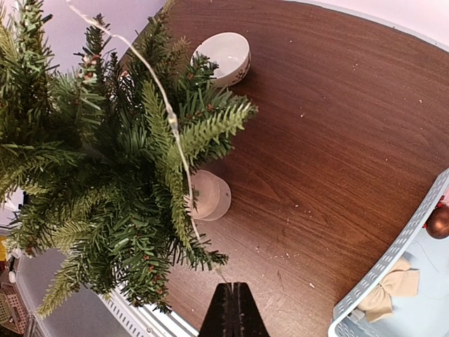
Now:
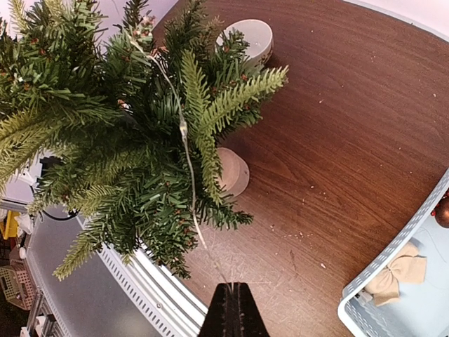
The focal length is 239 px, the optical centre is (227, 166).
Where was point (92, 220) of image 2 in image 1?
[68, 258]
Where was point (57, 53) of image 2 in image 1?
[7, 97]
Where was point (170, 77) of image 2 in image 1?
[135, 107]
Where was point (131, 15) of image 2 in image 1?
[92, 41]
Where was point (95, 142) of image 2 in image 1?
[61, 183]
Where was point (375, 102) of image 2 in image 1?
[359, 113]
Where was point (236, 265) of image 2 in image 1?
hidden
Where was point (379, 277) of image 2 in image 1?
[371, 294]
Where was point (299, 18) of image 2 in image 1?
[277, 28]
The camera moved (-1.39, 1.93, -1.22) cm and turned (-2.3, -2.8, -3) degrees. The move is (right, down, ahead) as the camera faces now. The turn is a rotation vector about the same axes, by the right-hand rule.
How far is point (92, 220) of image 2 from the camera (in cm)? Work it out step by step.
Match in image 1: (68, 258)
Lens distortion: too large to triangulate
Estimated depth ≈ 19.4 cm
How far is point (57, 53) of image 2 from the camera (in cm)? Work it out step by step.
Match in image 1: (7, 97)
Lens distortion: too large to triangulate
Estimated depth ≈ 10.0 cm
